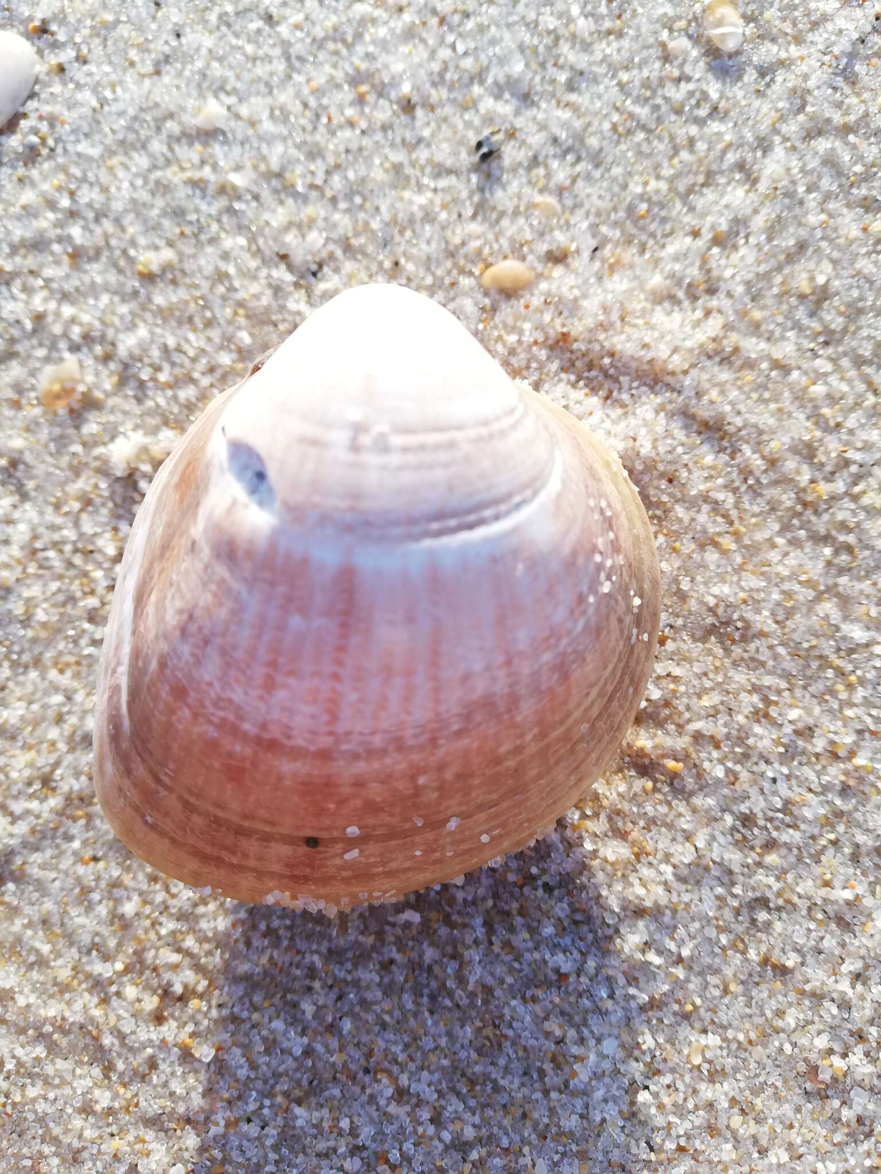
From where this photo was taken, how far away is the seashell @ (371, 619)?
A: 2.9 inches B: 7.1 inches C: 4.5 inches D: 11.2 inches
A
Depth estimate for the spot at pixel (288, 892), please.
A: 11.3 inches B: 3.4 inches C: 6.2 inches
B
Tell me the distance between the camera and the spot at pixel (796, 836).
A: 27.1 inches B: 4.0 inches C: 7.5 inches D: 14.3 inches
B
